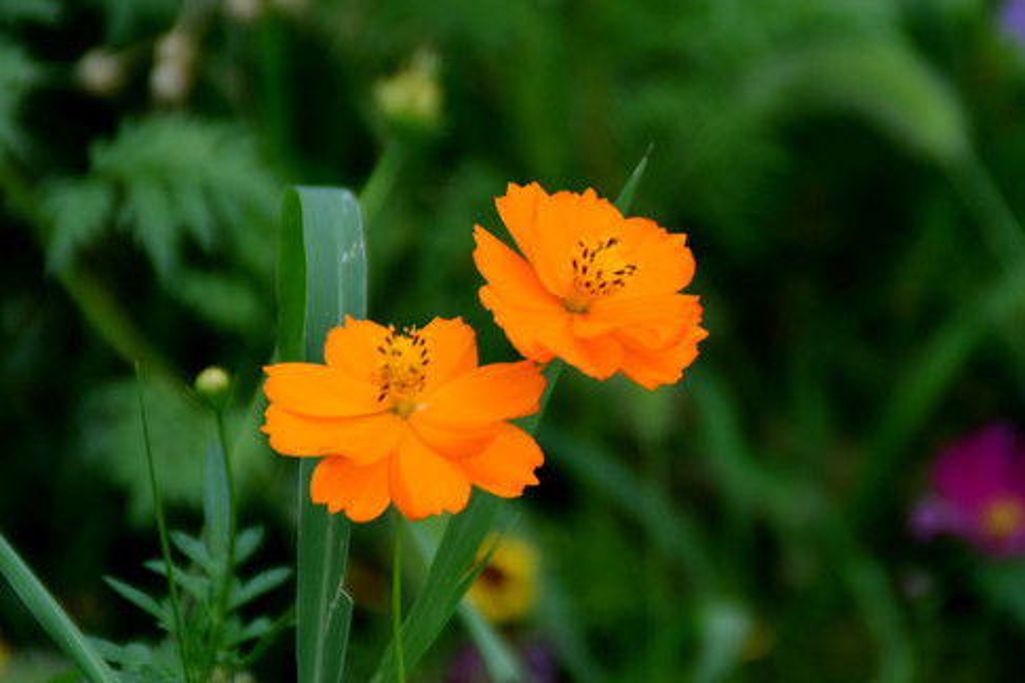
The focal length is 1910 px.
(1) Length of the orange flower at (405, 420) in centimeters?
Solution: 4.8
